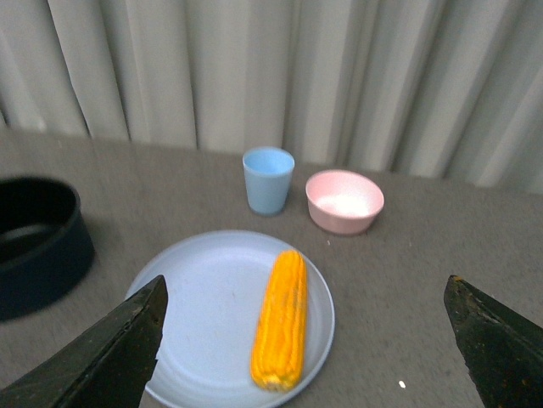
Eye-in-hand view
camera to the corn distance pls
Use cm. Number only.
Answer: 33.0
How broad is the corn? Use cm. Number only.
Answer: 4.8
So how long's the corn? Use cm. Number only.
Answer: 15.4
